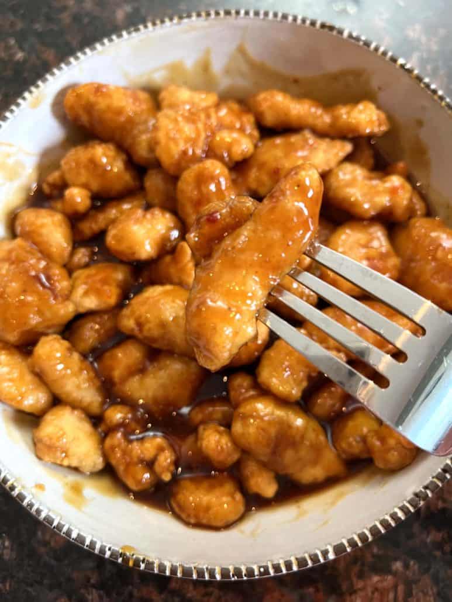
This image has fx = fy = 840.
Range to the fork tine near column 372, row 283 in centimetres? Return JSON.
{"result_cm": 23.5}

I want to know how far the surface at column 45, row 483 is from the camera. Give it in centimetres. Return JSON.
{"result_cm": 26.7}

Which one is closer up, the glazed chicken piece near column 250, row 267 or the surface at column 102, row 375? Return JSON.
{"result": "glazed chicken piece near column 250, row 267"}

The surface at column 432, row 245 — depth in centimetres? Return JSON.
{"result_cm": 28.3}

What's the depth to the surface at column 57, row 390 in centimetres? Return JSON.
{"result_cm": 28.2}

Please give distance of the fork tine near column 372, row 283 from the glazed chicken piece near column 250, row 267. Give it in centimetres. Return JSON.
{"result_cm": 3.4}

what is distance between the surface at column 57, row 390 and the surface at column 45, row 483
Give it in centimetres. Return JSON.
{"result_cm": 3.2}

